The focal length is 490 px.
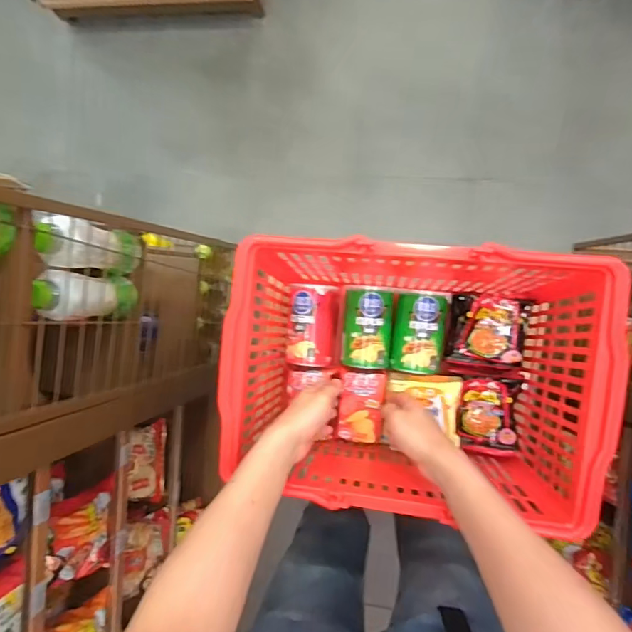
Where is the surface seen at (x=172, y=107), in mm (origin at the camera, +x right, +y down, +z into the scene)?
(-431, -615, 1474)

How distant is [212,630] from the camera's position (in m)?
0.377

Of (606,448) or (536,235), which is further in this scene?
(536,235)

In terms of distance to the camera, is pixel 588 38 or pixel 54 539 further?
pixel 588 38

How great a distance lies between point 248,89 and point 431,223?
0.653 metres

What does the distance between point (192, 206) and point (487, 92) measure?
33.76 inches

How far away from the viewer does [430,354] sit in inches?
26.47

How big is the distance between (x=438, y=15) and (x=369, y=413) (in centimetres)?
123.2

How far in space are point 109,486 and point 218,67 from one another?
4.018 ft

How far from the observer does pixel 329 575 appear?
86.2cm

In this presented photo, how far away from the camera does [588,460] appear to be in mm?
519

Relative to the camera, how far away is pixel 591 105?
51.76 inches

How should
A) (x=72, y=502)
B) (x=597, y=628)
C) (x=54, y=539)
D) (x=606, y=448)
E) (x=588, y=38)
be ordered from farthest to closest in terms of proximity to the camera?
1. (x=588, y=38)
2. (x=72, y=502)
3. (x=54, y=539)
4. (x=606, y=448)
5. (x=597, y=628)

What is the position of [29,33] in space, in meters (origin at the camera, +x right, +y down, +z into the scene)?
(-0.889, -0.869, 1.510)

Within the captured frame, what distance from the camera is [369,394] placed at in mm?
693

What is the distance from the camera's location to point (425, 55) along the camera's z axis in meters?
1.426

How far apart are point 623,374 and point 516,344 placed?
0.164 metres

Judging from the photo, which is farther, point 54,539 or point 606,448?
point 54,539

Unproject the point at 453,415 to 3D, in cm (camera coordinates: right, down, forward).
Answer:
(17.7, 13.3, 65.5)

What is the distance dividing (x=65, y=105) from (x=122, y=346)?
4.026 ft

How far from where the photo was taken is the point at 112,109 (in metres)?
1.510

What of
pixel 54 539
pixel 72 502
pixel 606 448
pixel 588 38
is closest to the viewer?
pixel 606 448

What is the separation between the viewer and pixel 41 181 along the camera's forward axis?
1475 millimetres
